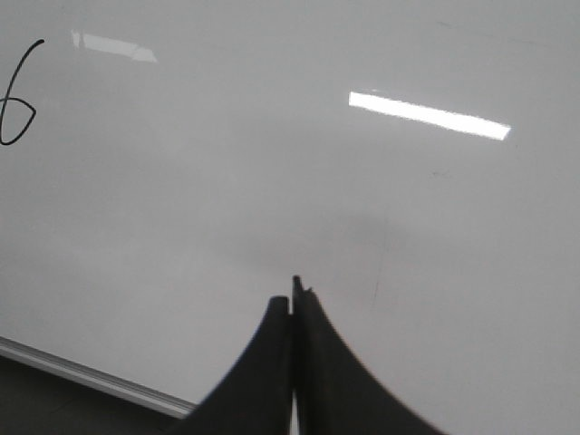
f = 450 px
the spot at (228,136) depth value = 0.347 metres
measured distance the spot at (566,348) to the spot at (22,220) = 0.450 metres
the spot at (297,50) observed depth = 0.327 metres
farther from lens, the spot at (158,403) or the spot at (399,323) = the spot at (158,403)
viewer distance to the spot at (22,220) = 0.400 metres
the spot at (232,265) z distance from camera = 0.364 metres
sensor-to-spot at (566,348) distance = 0.320 metres
